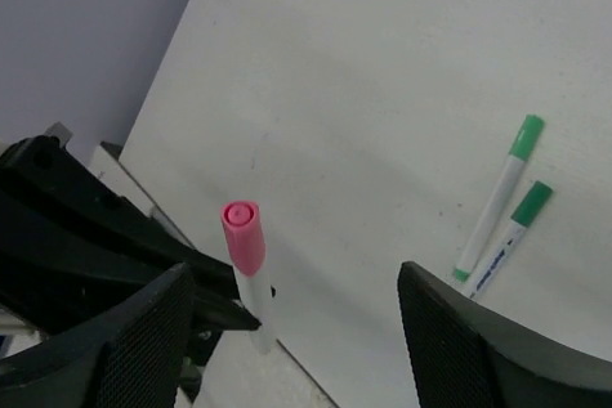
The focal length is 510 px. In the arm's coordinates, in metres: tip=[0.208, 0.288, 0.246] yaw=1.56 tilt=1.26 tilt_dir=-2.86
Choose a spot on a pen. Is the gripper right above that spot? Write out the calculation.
Pen: pixel (249, 258)
Going straight down, the gripper lands at: (552, 302)
Error right in the image ≈ -0.026 m
Error up in the image ≈ 0.004 m
Image right, in the arm's axes = (cos(yaw), sin(yaw)) = (cos(1.56), sin(1.56)) = (0.011, 1.000)
Image up, in the arm's axes = (-sin(yaw), cos(yaw)) = (-1.000, 0.011)
Move = error right × image right + error up × image up = -0.026 × (0.011, 1.000) + 0.004 × (-1.000, 0.011) = (-0.004, -0.026) m
New position = tip + move = (0.208, 0.288) + (-0.004, -0.026) = (0.204, 0.262) m
Length of the move = √((-0.004)² + (-0.026)²) = 0.026 m
Lined up (within 0.02 m)? 0.026 ≥ 0.02, so no
